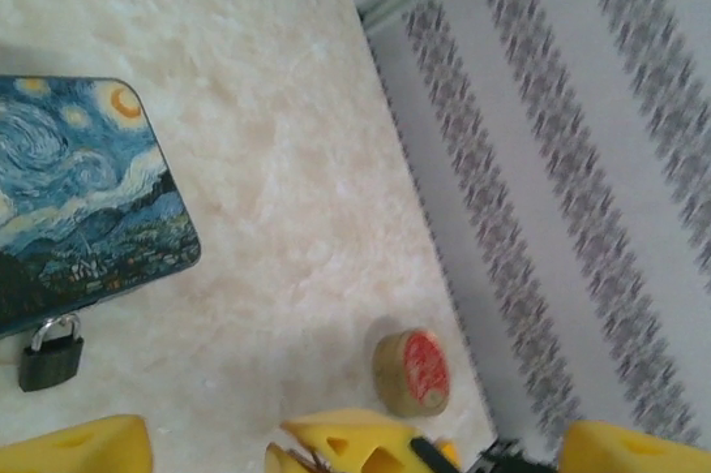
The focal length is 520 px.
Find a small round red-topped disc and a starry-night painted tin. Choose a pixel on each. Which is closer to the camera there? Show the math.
Small round red-topped disc: pixel (412, 373), depth ≈ 54.7 cm
Starry-night painted tin: pixel (47, 201), depth ≈ 26.7 cm
Comparison: 26.7 < 54.7
Closer: starry-night painted tin
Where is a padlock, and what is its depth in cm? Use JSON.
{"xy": [50, 353], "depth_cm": 28.9}
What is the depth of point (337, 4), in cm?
75.6
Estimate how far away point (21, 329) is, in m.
0.26
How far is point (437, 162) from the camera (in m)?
0.83
